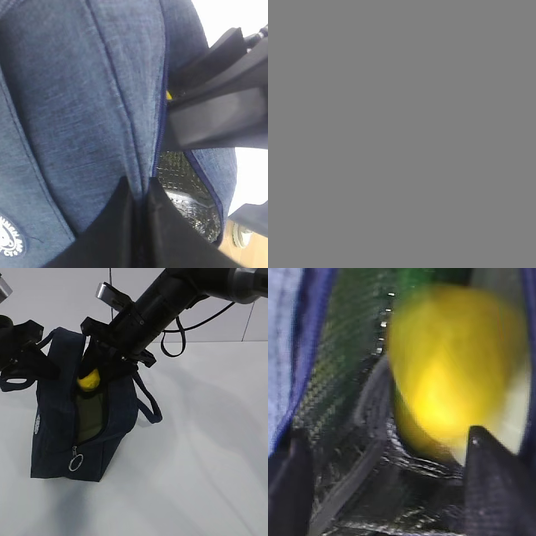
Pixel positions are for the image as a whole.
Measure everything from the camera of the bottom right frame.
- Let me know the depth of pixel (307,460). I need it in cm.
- 10 cm
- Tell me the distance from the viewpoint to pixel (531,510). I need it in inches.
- 3 in
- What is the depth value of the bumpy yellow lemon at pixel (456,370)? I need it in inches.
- 5 in
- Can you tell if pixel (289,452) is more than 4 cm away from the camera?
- yes
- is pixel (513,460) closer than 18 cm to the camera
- yes
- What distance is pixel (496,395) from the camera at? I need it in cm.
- 12 cm
